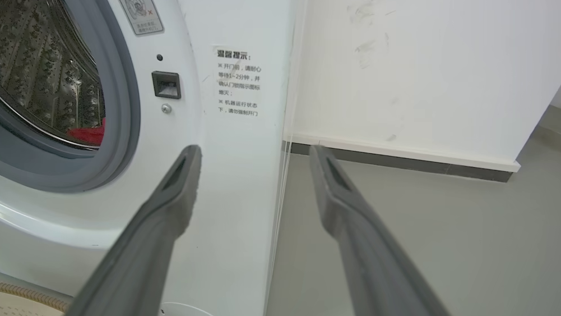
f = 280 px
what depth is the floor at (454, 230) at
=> 76.4 cm
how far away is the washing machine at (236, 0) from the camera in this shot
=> 15.4 cm
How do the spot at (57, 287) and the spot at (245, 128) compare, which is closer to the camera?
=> the spot at (245, 128)
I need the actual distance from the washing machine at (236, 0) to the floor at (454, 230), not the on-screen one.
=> 82.2 cm
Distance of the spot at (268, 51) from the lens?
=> 17.0 cm
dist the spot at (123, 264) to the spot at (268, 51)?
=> 14.6 cm
